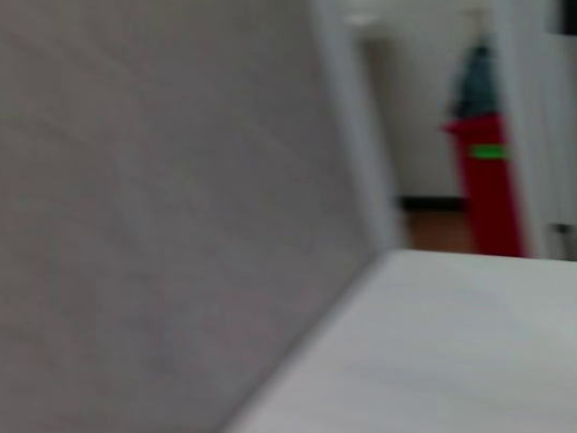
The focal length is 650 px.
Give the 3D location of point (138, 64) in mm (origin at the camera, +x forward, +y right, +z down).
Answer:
(577, -132, -134)

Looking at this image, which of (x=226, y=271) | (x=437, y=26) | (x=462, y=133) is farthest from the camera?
(x=437, y=26)

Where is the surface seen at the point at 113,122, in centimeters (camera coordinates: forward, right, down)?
(55.5, -14.8, -8.0)

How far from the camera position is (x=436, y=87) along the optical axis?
265.9 cm

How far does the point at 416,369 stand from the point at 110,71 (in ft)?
1.488

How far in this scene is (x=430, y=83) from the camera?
266.4 centimetres

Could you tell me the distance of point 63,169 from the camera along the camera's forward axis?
51.9 centimetres

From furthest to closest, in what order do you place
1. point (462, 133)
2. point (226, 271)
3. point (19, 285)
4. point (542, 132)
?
point (462, 133)
point (542, 132)
point (226, 271)
point (19, 285)

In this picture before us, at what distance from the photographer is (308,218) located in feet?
2.572

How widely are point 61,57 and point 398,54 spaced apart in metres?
2.308

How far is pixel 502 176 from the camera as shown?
1.950 m

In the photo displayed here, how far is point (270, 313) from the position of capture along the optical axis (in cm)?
72.3

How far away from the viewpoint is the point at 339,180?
0.839 metres

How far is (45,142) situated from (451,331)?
509 mm

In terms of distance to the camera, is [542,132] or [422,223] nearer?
[542,132]

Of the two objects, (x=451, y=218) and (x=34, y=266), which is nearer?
(x=34, y=266)

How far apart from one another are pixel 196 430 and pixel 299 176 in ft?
1.001

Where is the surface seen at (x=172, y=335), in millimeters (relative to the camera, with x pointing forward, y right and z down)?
(603, -108, 110)

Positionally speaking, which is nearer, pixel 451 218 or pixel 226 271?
pixel 226 271

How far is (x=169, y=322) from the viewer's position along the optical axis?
0.600 m

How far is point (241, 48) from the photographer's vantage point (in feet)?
2.261

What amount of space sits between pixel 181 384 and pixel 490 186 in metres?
1.567

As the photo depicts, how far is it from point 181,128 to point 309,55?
0.796 feet
